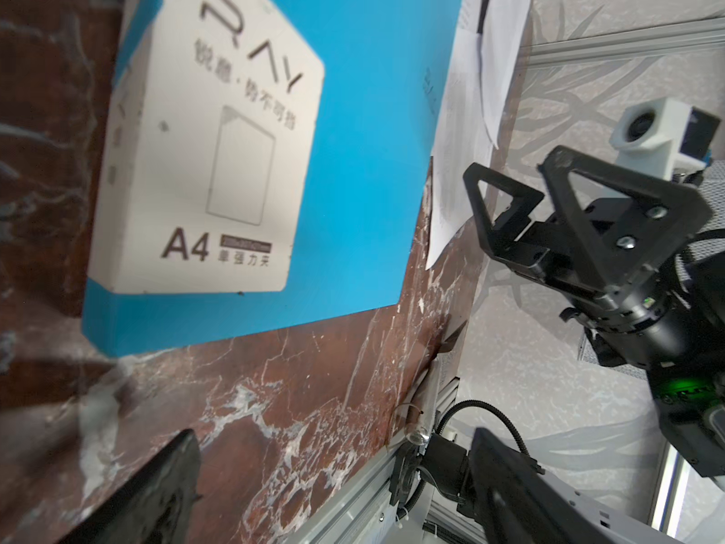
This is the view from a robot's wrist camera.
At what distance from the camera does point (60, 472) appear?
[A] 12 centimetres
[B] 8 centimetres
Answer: [B] 8 centimetres
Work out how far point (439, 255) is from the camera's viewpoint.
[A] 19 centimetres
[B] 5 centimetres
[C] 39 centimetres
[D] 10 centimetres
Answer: [C] 39 centimetres
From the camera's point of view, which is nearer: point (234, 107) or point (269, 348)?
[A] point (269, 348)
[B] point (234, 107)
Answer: [B] point (234, 107)
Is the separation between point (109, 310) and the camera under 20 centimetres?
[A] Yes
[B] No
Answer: [A] Yes
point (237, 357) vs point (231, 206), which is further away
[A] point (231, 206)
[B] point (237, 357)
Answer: [B] point (237, 357)
